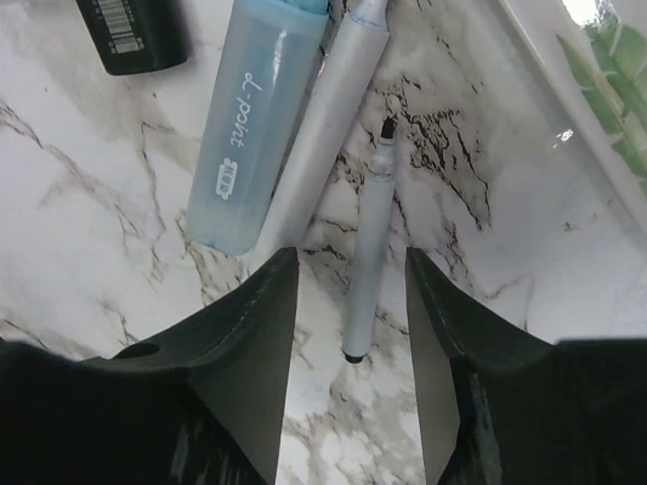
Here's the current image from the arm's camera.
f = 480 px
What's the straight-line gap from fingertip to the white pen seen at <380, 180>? The fingertips are 28 mm from the white pen seen at <380, 180>.
